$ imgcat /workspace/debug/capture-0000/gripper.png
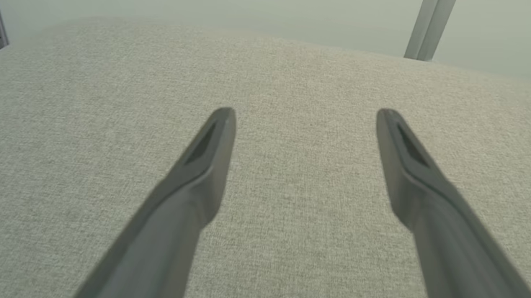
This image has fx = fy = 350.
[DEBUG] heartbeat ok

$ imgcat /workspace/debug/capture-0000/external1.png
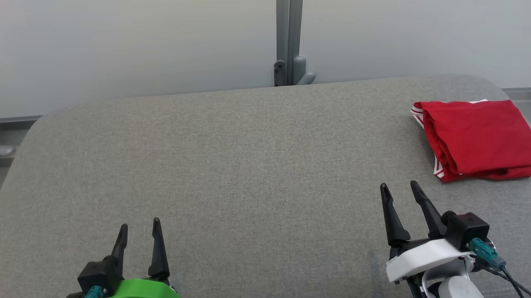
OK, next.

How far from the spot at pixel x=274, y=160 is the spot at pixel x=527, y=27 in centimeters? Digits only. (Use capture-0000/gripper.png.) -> 69.7
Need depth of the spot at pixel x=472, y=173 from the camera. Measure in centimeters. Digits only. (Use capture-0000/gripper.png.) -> 27.6
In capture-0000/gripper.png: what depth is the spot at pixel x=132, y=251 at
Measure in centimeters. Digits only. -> 7.1
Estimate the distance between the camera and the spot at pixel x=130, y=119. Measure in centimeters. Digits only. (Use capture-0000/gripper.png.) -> 28.9
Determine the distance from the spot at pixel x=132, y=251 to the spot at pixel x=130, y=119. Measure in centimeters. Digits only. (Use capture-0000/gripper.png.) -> 23.7
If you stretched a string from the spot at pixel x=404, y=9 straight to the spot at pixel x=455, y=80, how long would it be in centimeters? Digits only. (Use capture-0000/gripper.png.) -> 35.1
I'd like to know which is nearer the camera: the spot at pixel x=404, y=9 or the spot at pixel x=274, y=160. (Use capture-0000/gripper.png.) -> spot at pixel x=274, y=160
